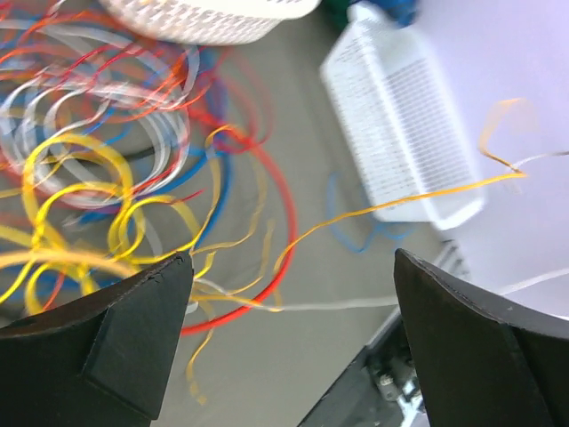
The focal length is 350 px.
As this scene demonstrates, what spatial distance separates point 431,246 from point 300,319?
15.29 inches

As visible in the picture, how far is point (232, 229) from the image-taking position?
14.31 inches

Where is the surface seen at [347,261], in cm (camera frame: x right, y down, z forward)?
(8.0, 6.5, 47.9)

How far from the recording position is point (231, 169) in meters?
0.384

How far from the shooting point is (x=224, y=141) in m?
0.388

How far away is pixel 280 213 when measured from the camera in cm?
41.8

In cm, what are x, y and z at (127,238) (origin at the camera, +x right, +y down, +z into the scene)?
(-13.3, 2.0, 28.4)

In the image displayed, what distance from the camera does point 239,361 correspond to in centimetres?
32.7

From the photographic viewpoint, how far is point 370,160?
53.3 cm

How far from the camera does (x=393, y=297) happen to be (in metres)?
0.532

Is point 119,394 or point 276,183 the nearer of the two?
point 119,394

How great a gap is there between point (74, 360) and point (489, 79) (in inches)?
28.38

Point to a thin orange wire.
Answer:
(401, 200)

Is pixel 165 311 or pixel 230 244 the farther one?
pixel 230 244

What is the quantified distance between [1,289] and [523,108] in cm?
72.9

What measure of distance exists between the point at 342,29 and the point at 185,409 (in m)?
0.654

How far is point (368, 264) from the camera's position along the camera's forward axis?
1.679 ft

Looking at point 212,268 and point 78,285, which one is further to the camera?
point 212,268
